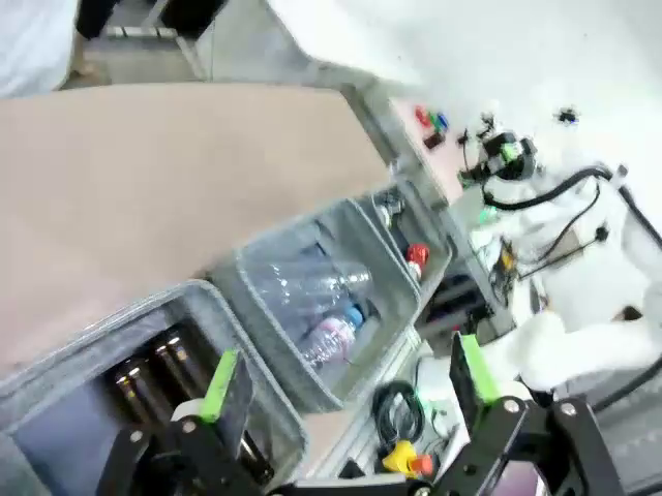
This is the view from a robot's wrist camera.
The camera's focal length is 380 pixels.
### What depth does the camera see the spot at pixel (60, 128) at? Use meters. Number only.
0.360

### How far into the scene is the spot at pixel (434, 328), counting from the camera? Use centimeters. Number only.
230.3

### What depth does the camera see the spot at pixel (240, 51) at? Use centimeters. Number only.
162.2

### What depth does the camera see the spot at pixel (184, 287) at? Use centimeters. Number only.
33.8

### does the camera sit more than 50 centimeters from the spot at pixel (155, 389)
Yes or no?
No.

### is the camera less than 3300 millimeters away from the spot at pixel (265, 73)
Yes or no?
Yes.

